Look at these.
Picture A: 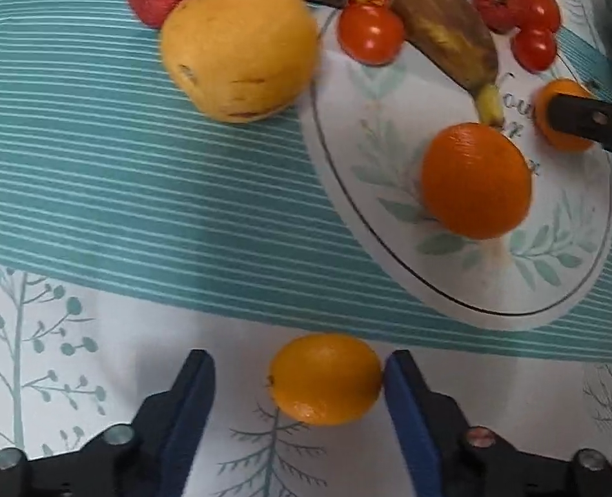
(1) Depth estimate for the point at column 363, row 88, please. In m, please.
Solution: 0.162 m
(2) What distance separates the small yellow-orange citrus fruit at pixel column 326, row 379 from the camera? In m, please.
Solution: 0.108 m
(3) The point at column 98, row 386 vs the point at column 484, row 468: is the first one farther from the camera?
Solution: Yes
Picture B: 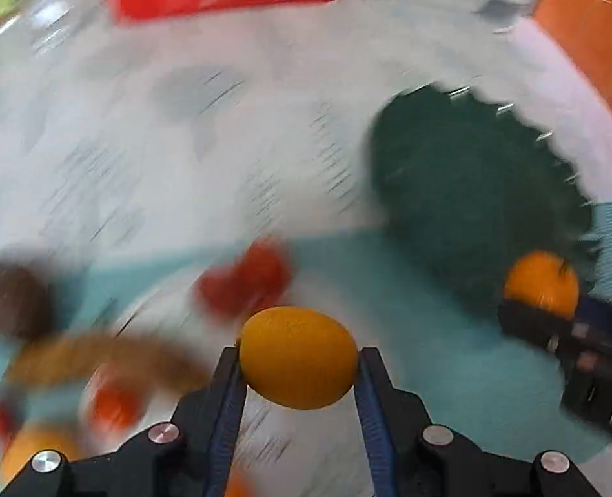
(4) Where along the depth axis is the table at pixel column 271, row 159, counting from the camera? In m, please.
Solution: 0.314 m
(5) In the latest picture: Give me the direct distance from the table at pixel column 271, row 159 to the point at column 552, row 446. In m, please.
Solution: 0.319 m
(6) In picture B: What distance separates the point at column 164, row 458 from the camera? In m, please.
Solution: 0.065 m
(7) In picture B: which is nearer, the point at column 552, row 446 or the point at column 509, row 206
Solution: The point at column 552, row 446
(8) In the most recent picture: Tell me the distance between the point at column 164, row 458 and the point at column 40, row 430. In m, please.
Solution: 0.167 m
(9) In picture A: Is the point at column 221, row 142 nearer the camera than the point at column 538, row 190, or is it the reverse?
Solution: The point at column 221, row 142
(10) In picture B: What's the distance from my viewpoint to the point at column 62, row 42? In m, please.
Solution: 0.366 m
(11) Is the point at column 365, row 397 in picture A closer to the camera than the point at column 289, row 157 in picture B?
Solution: Yes
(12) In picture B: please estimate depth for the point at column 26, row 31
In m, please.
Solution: 0.375 m
